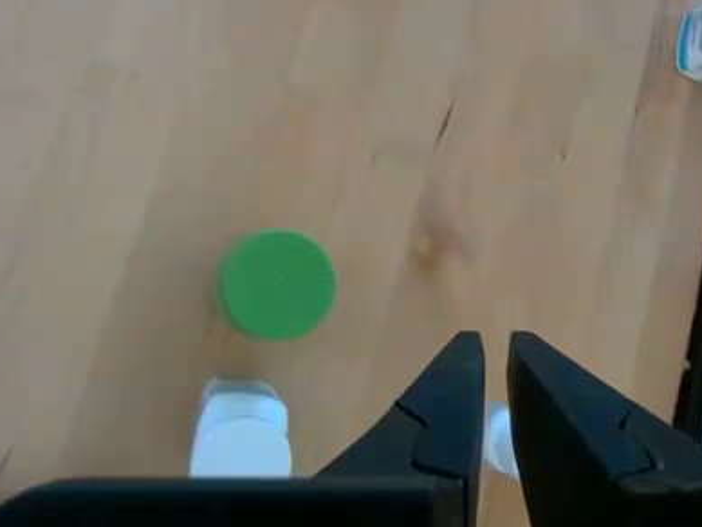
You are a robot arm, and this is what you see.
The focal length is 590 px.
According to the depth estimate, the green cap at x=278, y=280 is 24.0 centimetres from the camera.
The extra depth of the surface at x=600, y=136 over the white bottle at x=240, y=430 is 14.2 centimetres.
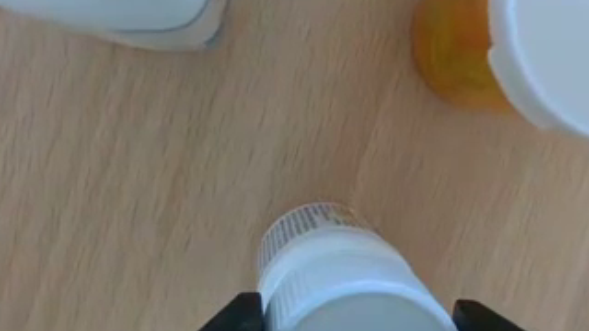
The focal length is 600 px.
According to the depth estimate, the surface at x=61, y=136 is 18.1 centimetres from the camera.
